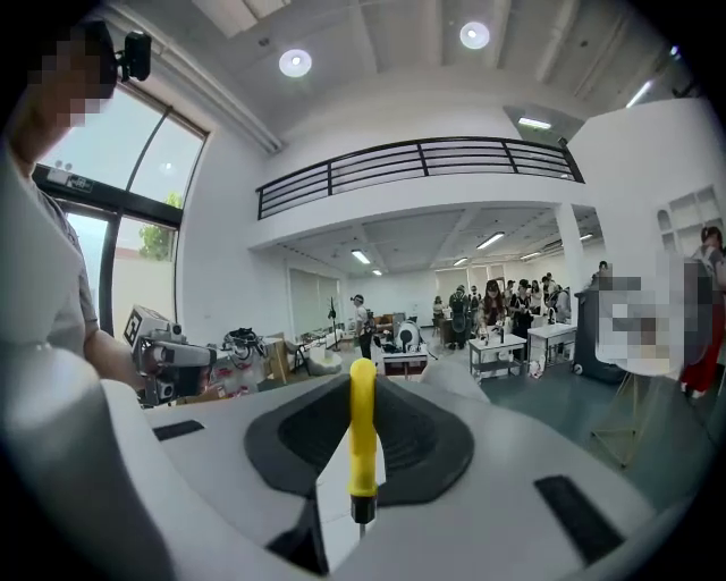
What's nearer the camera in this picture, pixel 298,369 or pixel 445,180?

Pixel 445,180 is nearer the lens.

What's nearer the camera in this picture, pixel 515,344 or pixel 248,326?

Pixel 515,344 is nearer the lens.

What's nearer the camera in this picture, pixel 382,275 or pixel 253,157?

Pixel 253,157 is nearer the lens.

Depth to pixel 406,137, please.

223 cm or so.

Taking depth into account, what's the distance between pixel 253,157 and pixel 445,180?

About 363 cm apart.

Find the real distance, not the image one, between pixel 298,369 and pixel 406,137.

About 505 cm, straight-line.

